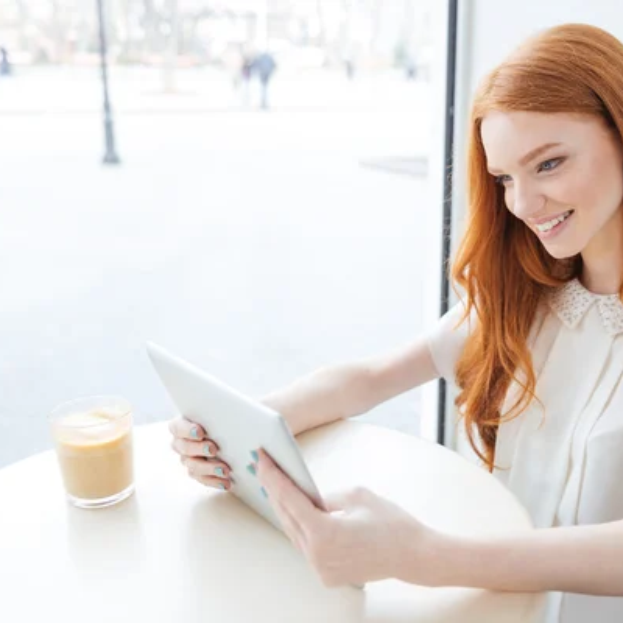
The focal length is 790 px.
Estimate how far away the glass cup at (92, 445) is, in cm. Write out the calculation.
Endpoints: (92, 397), (92, 507)
Actual size ≈ 13.1 cm
Size in pixels = 507 - 397 = 110 px
Distance from the camera = focal length * actual size / size in pixels = 790 * 13.1 / 110 = 94.1 cm
